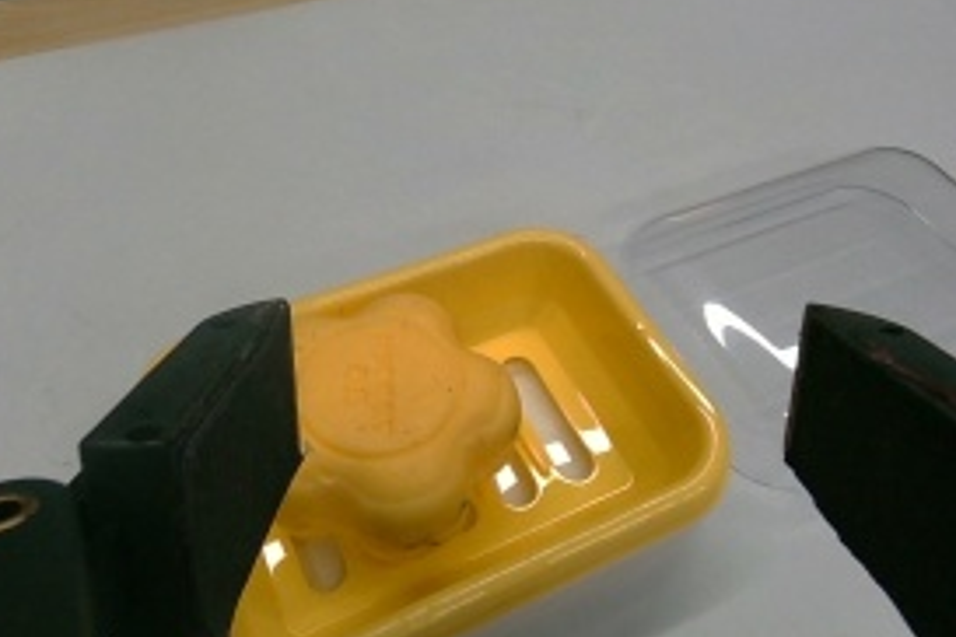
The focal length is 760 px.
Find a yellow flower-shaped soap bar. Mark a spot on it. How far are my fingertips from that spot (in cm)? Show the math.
Where the fingertips would meet: pixel (534, 358), depth ≈ 11.4 cm
Yellow flower-shaped soap bar: pixel (411, 404), depth ≈ 17.0 cm
Ahead = object depth − fingertip depth = 17.0 − 11.4 = 5.6 cm
Right of the fingertips ≈ -2.3 cm
Down from the fingertips ≈ 1.4 cm
Total distance = √(ahead² + right² + down²) = √(5.6² + (-2.3)² + 1.4²) = 6.2 cm
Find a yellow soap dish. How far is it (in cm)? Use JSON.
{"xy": [611, 474], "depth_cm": 20.2}
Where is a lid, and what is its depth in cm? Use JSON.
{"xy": [863, 236], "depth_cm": 27.5}
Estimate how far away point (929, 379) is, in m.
0.077
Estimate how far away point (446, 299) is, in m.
0.214
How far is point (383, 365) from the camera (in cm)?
17.5
